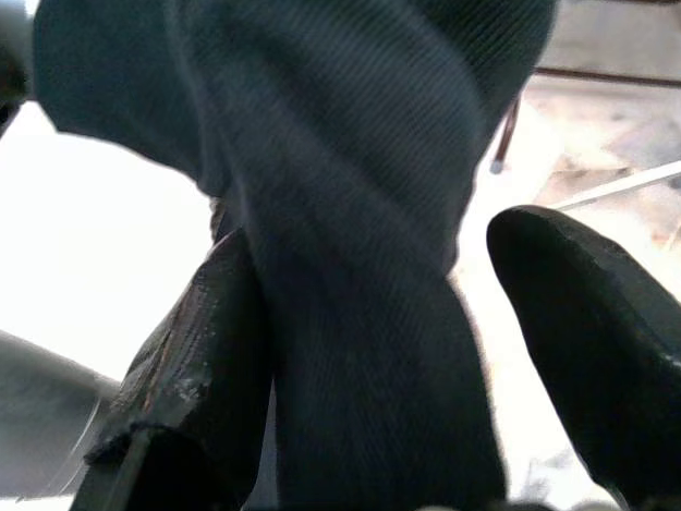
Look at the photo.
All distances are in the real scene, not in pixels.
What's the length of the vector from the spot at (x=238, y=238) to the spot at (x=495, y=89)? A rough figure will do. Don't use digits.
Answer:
Six centimetres.
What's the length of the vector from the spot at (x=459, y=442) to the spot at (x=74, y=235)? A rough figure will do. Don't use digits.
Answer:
Ninety-eight centimetres.
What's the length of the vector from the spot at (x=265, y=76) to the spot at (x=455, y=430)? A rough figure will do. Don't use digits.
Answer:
Six centimetres.
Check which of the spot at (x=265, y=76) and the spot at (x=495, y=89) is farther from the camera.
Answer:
The spot at (x=495, y=89).
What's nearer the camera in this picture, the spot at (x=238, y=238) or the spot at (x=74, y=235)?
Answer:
The spot at (x=238, y=238).
